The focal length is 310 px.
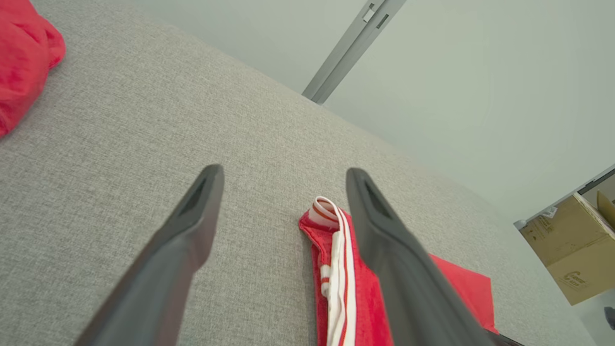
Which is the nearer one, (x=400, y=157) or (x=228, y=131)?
(x=228, y=131)

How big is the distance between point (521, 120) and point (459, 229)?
0.61 metres

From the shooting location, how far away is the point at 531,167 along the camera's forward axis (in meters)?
0.98

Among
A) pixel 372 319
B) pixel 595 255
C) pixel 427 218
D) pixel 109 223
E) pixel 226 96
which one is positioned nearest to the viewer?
pixel 109 223

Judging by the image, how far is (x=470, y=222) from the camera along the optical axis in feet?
1.55

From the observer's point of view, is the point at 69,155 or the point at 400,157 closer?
the point at 69,155

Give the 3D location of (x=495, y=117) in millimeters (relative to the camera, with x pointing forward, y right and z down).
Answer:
(853, 493, -146)

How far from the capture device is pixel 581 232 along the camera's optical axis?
41.72 inches

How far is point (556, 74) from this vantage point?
783mm

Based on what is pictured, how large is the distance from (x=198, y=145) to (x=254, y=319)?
0.13m

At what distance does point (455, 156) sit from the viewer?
3.064 ft

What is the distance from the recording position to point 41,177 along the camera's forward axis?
5.86 inches

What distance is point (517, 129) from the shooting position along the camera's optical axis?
88.5 centimetres

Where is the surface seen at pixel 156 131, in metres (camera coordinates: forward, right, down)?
(0.216, -0.110, -0.031)

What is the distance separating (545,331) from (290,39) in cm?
62.8

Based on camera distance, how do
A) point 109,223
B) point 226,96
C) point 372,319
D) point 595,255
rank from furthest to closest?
point 595,255 > point 226,96 > point 372,319 > point 109,223

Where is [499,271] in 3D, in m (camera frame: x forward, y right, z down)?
(0.420, 0.243, 0.126)

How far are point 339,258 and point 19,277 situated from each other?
0.578ft

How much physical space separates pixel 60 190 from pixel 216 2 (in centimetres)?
53.5

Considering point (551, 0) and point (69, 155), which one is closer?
point (69, 155)

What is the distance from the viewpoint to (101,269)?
14.3 cm

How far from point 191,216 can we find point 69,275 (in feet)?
0.33

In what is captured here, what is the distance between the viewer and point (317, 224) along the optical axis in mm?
241
